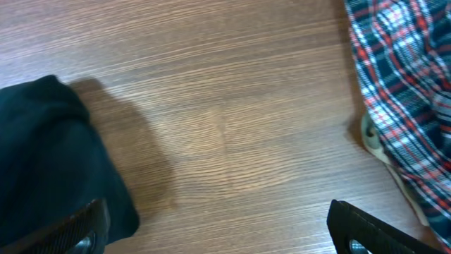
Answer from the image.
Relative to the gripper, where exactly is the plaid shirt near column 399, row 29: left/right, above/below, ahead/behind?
0.188 m to the right, 0.065 m up and 0.193 m forward, relative to the hand.
